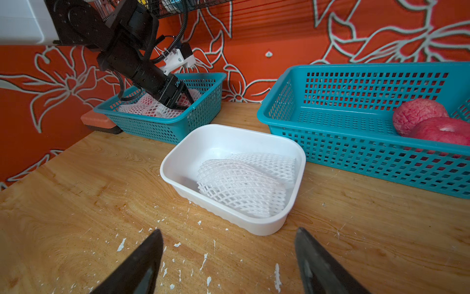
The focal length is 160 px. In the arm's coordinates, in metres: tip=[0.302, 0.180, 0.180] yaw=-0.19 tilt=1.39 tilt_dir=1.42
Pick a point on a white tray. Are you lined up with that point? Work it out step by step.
White tray: pixel (214, 141)
Where the gripper would land if lowered straight down: below the image
Gap right in the image ≈ -0.067 m
Gap up in the image ≈ 0.283 m
Image right, in the arm's axes = (cos(yaw), sin(yaw)) = (cos(-0.19), sin(-0.19)) = (0.982, -0.189)
Image up, in the arm's axes = (-sin(yaw), cos(yaw)) = (0.189, 0.982)
Move = gap right × image right + gap up × image up = -0.067 × (0.982, -0.189) + 0.283 × (0.189, 0.982) = (-0.012, 0.291) m
New position = tip + move = (0.302, 0.180) + (-0.012, 0.291) = (0.290, 0.471) m
Distance to move = √((-0.012)² + 0.291²) = 0.291 m
Lined up (within 0.02 m)? 0.291 ≥ 0.02, so no
